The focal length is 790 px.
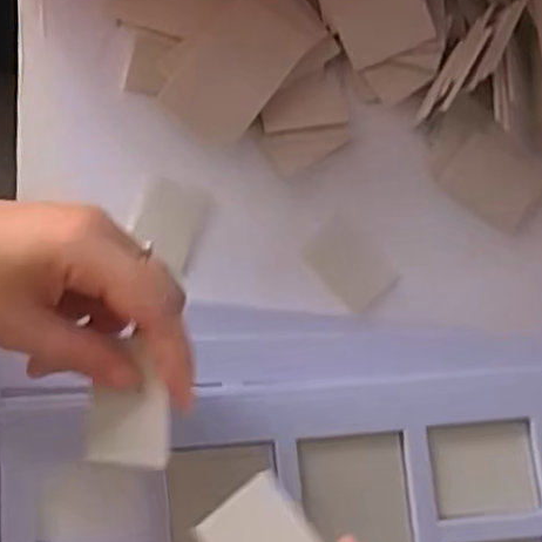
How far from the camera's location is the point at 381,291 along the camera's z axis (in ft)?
1.565

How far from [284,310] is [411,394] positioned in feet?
0.278

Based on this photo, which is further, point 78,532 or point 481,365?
point 481,365

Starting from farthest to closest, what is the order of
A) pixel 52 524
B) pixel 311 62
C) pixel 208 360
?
1. pixel 311 62
2. pixel 208 360
3. pixel 52 524

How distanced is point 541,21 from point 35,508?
1.298ft

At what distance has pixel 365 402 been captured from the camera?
0.415 meters

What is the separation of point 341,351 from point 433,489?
0.080 metres

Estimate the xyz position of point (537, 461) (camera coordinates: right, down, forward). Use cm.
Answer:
(13.2, 9.4, 42.6)

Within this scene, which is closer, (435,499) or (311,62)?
(435,499)

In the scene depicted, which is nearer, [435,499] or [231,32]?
[435,499]

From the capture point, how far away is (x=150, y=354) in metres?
0.320

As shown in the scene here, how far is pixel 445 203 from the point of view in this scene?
49.2cm

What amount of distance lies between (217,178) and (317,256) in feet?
0.248

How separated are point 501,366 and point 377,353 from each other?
0.063 metres

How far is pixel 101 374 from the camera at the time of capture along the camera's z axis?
1.092 ft

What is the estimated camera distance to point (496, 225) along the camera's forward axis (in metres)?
0.491

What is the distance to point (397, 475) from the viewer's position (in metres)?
0.418

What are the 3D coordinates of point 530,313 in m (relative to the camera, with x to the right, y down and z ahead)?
(0.148, 0.023, 0.478)

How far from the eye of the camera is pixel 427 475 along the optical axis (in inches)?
16.46

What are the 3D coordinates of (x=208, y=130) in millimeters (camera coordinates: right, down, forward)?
(-38, -86, 477)

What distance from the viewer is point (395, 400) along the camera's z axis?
417 millimetres

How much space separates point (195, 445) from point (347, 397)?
8.1 cm

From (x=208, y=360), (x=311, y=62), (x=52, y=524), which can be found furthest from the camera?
(x=311, y=62)
